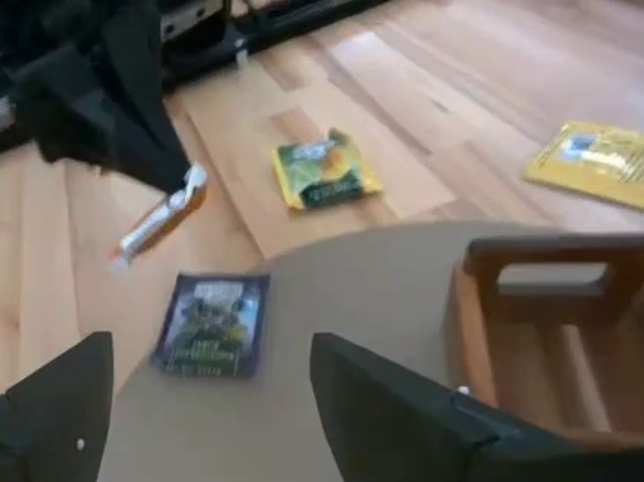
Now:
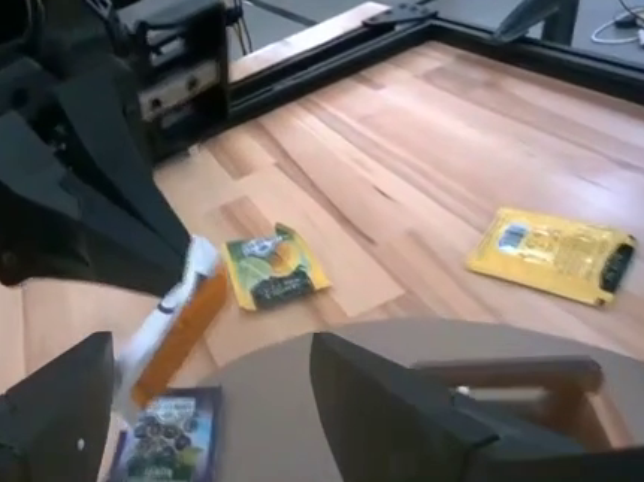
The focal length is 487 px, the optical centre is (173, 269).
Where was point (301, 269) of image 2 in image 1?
[351, 173]
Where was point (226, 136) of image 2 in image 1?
[277, 50]
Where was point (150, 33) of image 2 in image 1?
moved
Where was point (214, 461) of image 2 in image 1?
[260, 338]
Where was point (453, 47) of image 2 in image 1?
out of view
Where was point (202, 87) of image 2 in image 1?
moved
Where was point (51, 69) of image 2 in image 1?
moved
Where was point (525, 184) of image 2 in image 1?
[595, 99]
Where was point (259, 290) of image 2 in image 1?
[307, 191]
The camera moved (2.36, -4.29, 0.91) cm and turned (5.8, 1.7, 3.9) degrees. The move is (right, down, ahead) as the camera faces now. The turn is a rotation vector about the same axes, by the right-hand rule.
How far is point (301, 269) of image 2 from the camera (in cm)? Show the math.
Match in image 1: (351, 173)
Lens distortion: small
Without the rotation = (351, 173) rotated by (-5.8, -1.7, -3.9) degrees = (327, 213)
Parallax in y = 213 - 269 = -56 px
Pixels from centre = 213 - 269 = -56 px
Depth = (focal length * move down - pixels from centre * move ahead) / parallax = (487 * (-4.29) - (-56) * 0.91) / (-56) = (-2089.23 - (-50.96)) / (-56) = -2038.27 / (-56) = 36.4 cm
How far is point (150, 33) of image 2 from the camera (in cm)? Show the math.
Match in image 1: it moved, so can't triangulate
Depth: about 18.4 cm
